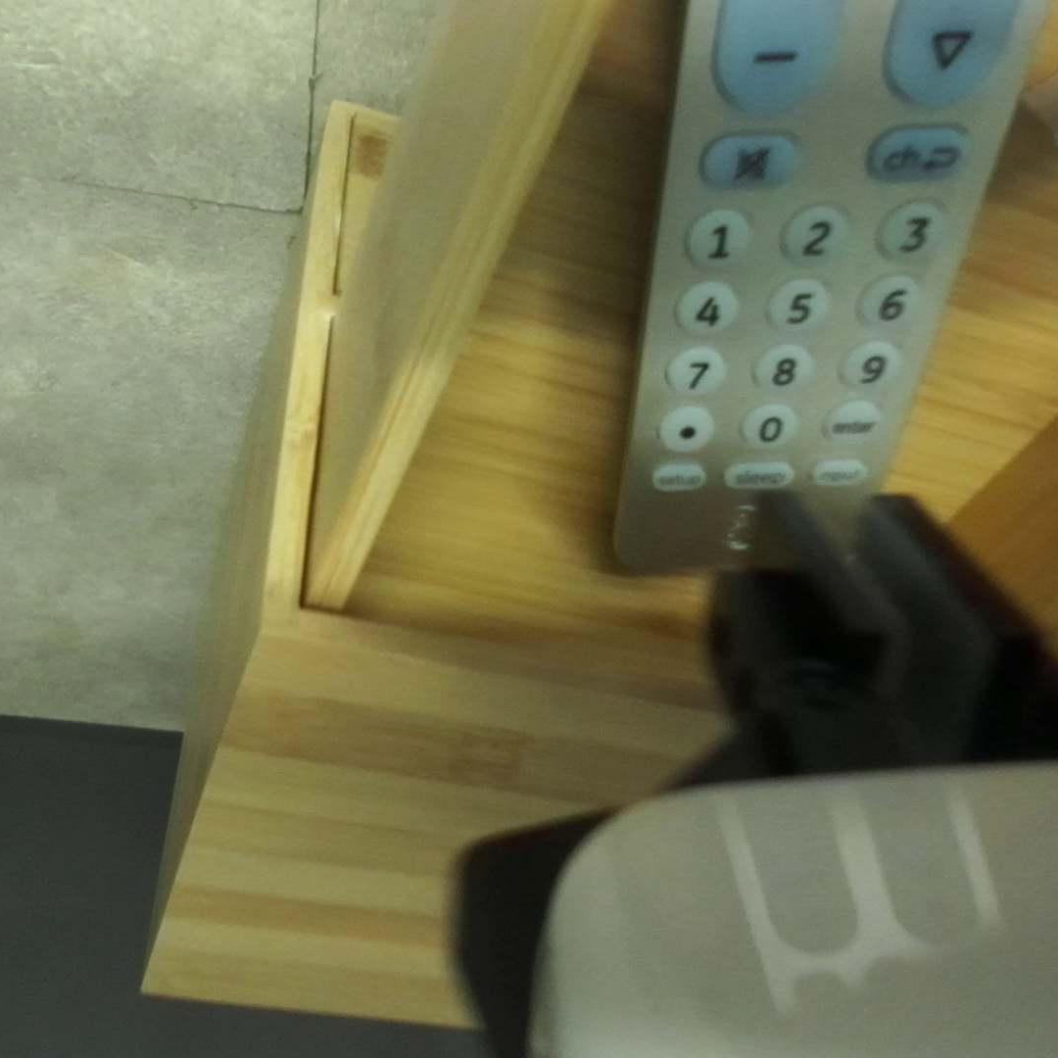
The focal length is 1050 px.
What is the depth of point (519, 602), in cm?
22.0
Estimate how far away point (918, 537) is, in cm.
14.0
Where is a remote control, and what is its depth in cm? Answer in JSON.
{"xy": [843, 108], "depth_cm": 14.5}
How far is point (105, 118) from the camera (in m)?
0.267
